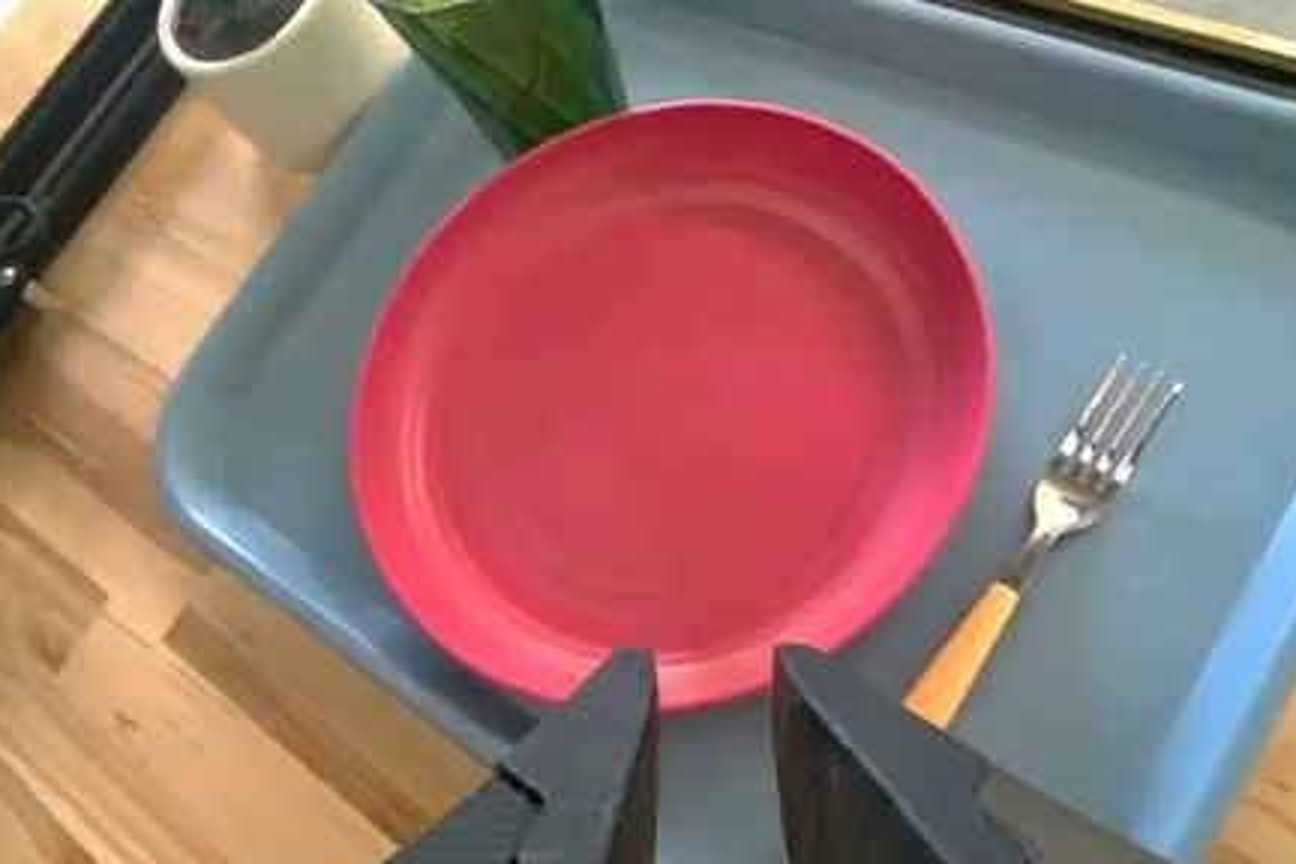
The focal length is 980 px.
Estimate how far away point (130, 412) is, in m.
0.49
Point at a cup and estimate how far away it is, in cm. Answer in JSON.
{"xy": [502, 31], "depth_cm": 36.8}
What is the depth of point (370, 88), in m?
0.48
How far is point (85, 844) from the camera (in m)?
0.42
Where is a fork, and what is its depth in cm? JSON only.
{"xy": [1087, 472], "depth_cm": 34.7}
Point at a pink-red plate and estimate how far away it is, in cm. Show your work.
Pixel: (676, 409)
Edge pixels: (378, 563), (963, 250)
Span in pixels = sqrt((963 - 378)**2 + (563 - 250)**2) = 663 px
True span ~ 24.8 cm
Distance = focal length * true span / span in pixels = 980 * 24.8 / 663 = 36.7 cm
